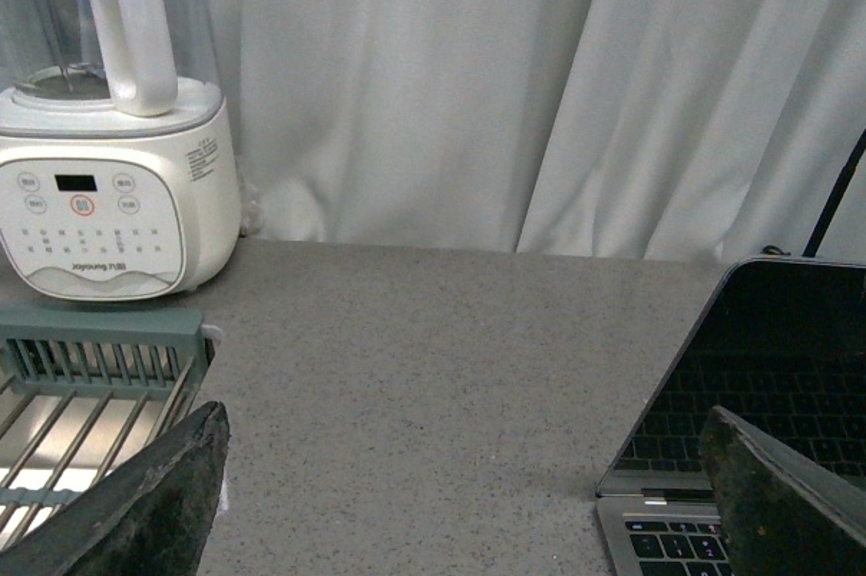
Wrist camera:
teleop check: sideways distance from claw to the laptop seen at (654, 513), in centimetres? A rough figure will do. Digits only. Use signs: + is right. +16
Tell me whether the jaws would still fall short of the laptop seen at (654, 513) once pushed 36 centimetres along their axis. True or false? false
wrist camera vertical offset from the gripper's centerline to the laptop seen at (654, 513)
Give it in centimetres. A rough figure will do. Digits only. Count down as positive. +24
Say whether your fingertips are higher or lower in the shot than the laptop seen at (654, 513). higher
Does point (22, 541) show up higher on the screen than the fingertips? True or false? false
